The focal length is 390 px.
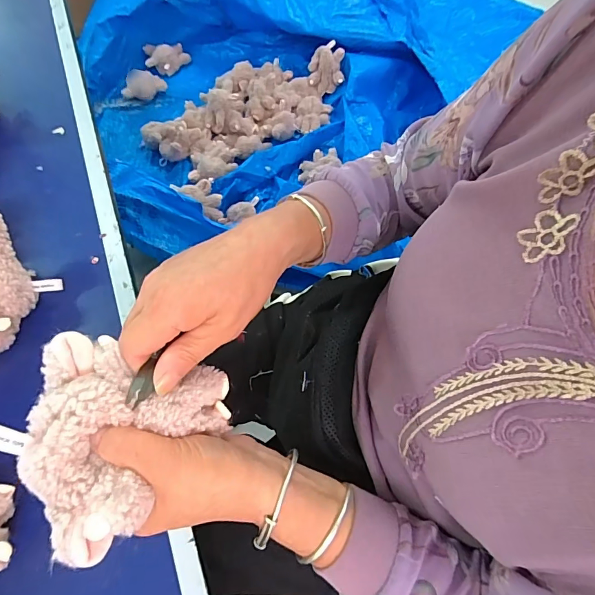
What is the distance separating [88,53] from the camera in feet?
3.844

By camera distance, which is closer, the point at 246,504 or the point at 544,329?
the point at 544,329

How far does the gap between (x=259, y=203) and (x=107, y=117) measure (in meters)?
0.580

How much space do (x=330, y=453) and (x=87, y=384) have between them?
0.210 metres

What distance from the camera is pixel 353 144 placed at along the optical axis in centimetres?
108.9

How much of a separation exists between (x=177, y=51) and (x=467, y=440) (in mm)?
1432

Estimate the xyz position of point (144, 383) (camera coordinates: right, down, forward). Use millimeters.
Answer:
(-101, 57, 256)

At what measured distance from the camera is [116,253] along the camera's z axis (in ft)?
1.377

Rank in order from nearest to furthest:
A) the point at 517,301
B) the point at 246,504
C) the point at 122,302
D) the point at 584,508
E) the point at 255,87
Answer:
1. the point at 584,508
2. the point at 517,301
3. the point at 246,504
4. the point at 122,302
5. the point at 255,87

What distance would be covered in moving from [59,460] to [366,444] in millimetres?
249

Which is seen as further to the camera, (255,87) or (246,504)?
(255,87)

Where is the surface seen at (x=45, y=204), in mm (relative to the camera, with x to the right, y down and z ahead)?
(-292, -108, 448)

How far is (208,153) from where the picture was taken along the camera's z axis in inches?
42.46

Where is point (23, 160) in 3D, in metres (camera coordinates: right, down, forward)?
(-0.334, -0.168, 0.473)

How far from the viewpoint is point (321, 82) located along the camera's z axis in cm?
115.4

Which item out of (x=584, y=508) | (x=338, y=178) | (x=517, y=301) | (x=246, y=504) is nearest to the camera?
(x=584, y=508)

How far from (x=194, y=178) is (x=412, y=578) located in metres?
1.003

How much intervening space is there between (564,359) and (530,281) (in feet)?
0.148

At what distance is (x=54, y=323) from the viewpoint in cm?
39.2

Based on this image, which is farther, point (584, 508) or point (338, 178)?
point (338, 178)

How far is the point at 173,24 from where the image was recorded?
1243 millimetres

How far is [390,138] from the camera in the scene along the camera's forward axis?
1192 millimetres

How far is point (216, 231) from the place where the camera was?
0.899 metres
